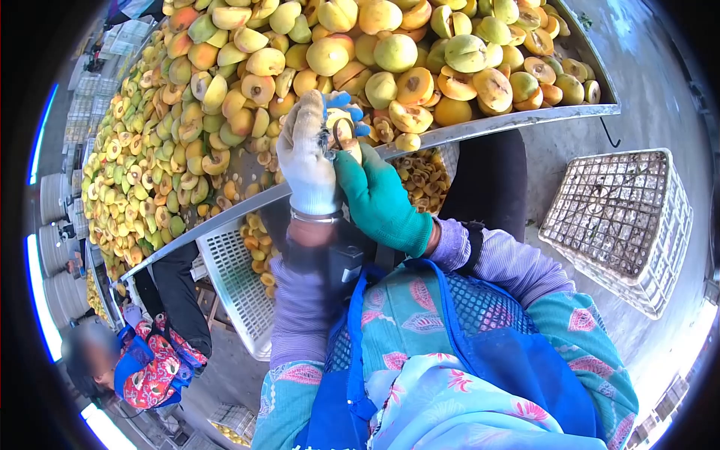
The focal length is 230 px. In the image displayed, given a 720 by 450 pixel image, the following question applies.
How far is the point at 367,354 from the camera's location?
199 millimetres

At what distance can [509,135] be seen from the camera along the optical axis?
0.36 m

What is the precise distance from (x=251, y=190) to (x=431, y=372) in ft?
1.37

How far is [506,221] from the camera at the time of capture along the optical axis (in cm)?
35.2

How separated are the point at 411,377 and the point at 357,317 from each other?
9.2cm

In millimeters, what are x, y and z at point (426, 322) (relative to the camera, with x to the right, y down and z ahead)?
(47, 94, 209)

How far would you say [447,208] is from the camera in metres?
0.41

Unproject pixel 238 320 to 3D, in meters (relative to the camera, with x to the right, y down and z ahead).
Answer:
(-0.482, 0.321, 0.641)

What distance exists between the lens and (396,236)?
0.765 ft

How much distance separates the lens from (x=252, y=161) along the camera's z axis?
1.272 feet

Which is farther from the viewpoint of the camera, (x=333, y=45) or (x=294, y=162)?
(x=333, y=45)

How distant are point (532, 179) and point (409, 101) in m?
0.66

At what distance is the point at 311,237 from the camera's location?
0.792 ft

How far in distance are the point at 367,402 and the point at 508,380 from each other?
10.3 centimetres

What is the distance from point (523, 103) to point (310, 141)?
0.32 m

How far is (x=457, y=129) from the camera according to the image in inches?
11.20

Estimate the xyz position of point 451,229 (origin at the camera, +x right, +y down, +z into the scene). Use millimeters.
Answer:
(81, 2, 247)

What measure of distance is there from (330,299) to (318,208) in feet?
0.36

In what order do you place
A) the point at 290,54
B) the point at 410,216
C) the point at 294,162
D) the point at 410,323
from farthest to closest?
the point at 290,54 → the point at 410,216 → the point at 410,323 → the point at 294,162

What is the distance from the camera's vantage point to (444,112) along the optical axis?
0.30m

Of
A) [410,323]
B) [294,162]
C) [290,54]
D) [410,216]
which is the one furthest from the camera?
[290,54]

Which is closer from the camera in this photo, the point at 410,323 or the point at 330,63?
the point at 410,323
